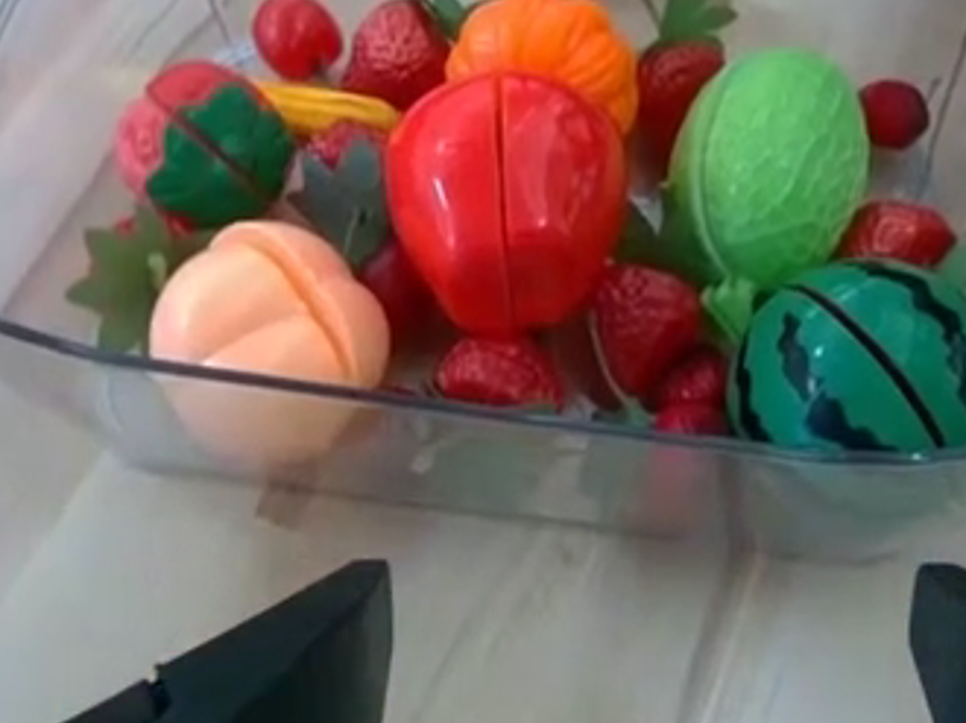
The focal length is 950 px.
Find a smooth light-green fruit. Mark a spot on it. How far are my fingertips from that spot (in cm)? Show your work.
Where the fingertips would meet: at (658, 603), depth ≈ 11.0 cm
Smooth light-green fruit: at (768, 188), depth ≈ 23.2 cm
Ahead = object depth - fingertip depth = 23.2 - 11.0 = 12.2 cm
Right of the fingertips ≈ 3.9 cm
Down from the fingertips ≈ -8.0 cm
Distance = √(ahead² + right² + down²) = √(12.2² + 3.9² + (-8.0)²) = 15.1 cm
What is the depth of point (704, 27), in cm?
29.1
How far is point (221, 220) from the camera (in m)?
0.243
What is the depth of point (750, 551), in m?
0.242
